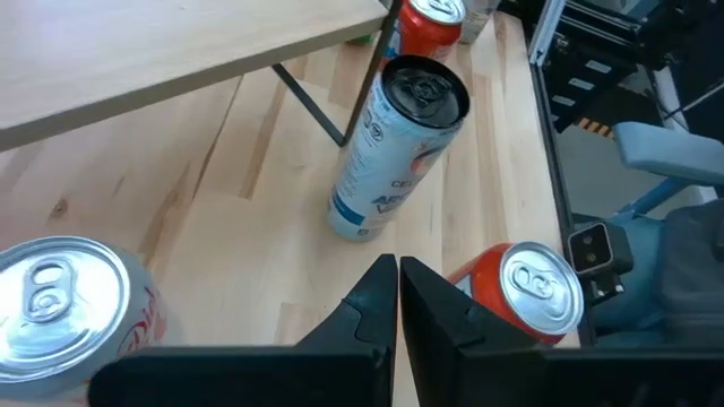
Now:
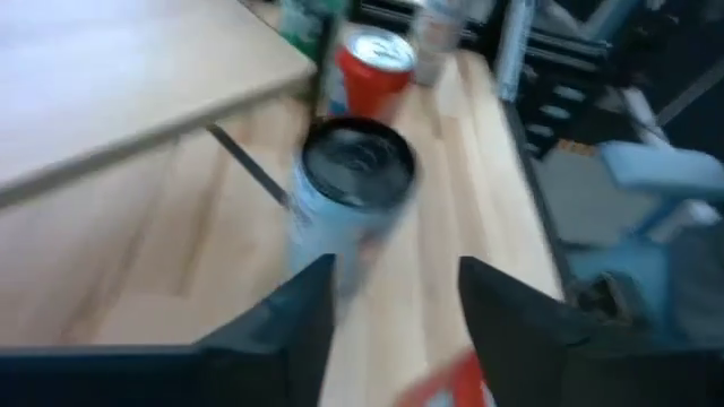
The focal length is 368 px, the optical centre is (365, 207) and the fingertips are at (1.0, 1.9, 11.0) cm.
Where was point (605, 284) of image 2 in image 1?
[600, 230]
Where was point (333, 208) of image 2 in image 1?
[403, 124]
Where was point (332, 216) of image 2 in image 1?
[400, 131]
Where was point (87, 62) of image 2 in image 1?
out of view
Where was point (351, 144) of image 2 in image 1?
[418, 78]
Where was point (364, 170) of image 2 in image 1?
[428, 99]
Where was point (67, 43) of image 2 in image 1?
out of view
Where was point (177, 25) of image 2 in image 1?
out of view
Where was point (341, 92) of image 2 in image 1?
[397, 39]
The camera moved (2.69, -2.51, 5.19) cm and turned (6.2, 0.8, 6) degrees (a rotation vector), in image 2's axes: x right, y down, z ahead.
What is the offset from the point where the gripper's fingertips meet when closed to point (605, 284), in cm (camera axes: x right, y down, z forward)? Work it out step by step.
Same point in image 1: (600, 230)
Lens distortion: small
Corrected for the turn = (600, 230) rotated by (-6.2, -0.8, -6) degrees = (598, 245)
Parallax in y = 245 - 284 = -39 px
Pixels from centre = 245 - 207 = 38 px
Depth = (focal length · move down - pixels from centre · move ahead) / parallax = (368 · (-2.51) - 38 · 5.19) / (-39) = (-923.68 - 197.22) / (-39) = -1120.9 / (-39) = 28.7 cm
Right of the camera ≈ 19.0 cm
Down from the camera ≈ 6.1 cm
Offset = (right, down, depth) - fingertips = (19.0, 6.1, 28.7) - (1.0, 1.9, 11.0) = (18.0, 4.2, 17.7) cm
Would closing now pinch that exact spot? no
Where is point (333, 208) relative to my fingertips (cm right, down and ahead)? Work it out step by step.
Same point in image 1: (403, 124)
Lens distortion: small
Corrected for the turn = (403, 124) rotated by (-6.2, -0.8, -6) degrees = (391, 162)
Parallax in x = 391 - 333 = 58 px
Pixels from centre = 391 - 365 = 26 px
Depth = (focal length · move right - pixels from centre · move ahead) / parallax = (368 · 2.69 - 26 · 5.19) / 58 = (989.92 - 134.94) / 58 = 854.98 / 58 = 14.7 cm
Right of the camera = (x - centre x) · depth / focal length = (333 - 365) · 14.7 / 368 = -1.3 cm
Down from the camera = (y - centre y) · depth / focal length = (208 - 207) · 14.7 / 368 = 0.0 cm
Offset = (right, down, depth) - fingertips = (-1.3, 0.0, 14.7) - (1.0, 1.9, 11.0) = (-2.3, -1.9, 3.7) cm
Would closing now pinch that exact spot? no
